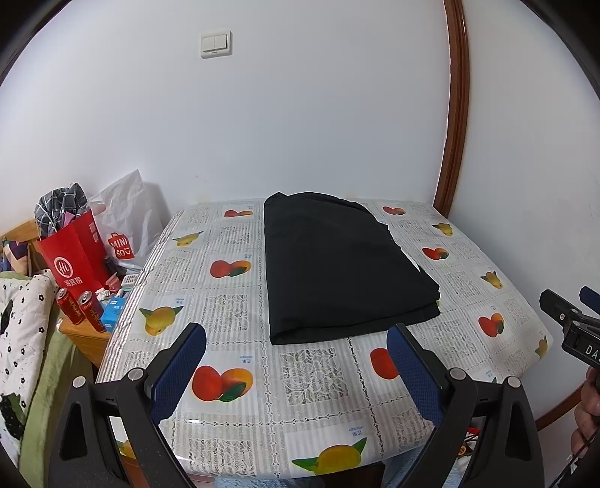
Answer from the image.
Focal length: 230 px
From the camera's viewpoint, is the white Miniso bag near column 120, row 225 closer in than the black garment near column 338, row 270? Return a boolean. false
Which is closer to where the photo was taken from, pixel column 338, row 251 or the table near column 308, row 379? the table near column 308, row 379
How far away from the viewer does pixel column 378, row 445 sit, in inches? about 8 in
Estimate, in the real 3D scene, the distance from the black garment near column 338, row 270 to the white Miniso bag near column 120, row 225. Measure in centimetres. about 65 cm
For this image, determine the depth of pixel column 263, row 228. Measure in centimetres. about 58 cm
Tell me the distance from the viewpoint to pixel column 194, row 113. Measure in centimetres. about 53 cm
